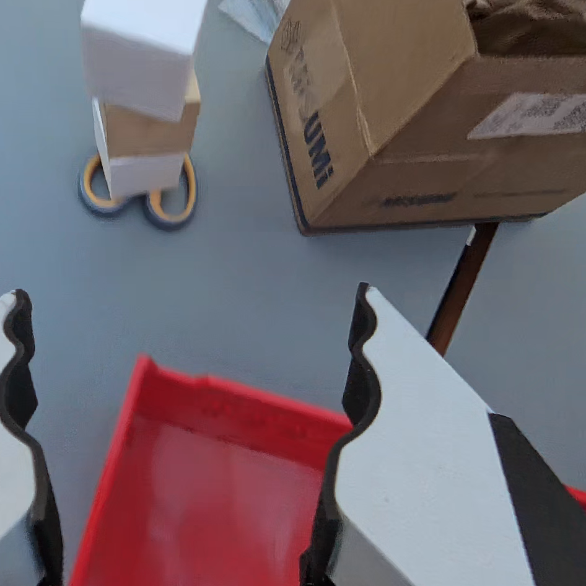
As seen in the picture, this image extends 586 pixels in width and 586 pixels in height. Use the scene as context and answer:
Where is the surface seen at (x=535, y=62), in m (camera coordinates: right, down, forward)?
(0.106, -0.103, 0.267)

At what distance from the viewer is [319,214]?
0.375 metres

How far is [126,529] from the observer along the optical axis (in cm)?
27.8

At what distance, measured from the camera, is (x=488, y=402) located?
418mm

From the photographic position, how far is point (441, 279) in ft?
1.444

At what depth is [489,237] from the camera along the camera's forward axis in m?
0.477

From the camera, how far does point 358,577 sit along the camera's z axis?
0.069 m

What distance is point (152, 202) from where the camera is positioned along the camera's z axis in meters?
0.346

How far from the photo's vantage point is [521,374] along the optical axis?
0.439 metres

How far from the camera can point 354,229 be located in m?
0.417
